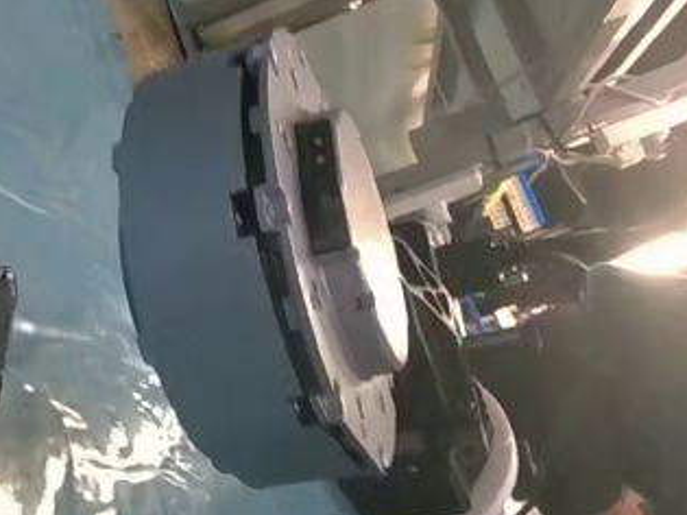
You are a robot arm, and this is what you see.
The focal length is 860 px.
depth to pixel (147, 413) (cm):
40.5
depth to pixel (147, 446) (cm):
38.9
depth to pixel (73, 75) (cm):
51.2
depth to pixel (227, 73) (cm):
15.0
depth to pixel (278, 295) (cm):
13.5
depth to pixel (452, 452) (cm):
28.1
